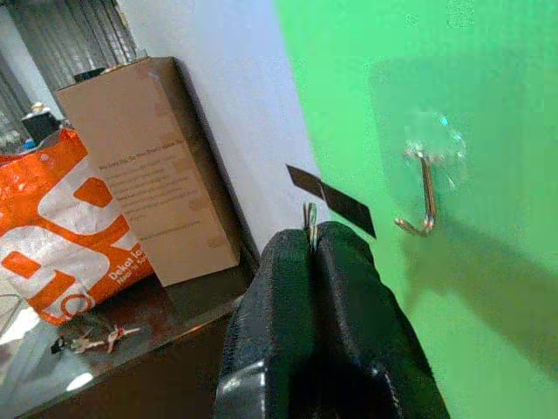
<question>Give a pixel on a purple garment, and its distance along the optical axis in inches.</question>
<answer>I don't see the purple garment anywhere in the frame.</answer>
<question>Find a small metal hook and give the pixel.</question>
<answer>column 429, row 201</answer>
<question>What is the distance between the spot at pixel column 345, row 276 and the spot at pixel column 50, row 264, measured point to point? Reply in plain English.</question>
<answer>As the crow flies, the spot at pixel column 345, row 276 to the spot at pixel column 50, row 264 is 28.6 inches.</answer>
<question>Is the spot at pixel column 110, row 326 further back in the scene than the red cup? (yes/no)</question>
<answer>I can't answer that: there isn't a red cup in the photo.</answer>
